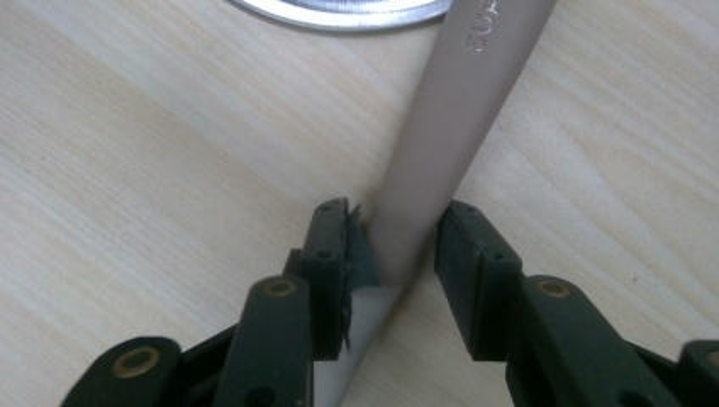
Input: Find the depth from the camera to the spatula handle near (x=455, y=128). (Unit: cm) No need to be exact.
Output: 8 centimetres
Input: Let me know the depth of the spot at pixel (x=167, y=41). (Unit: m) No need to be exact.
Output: 0.12 metres
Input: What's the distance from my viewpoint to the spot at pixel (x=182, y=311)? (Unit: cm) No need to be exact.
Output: 13 centimetres
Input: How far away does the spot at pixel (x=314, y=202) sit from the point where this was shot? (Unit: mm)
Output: 118 millimetres
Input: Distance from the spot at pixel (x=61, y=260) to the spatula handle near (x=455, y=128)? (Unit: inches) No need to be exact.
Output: 5 inches
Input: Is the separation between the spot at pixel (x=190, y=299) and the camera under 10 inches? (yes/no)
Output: Yes
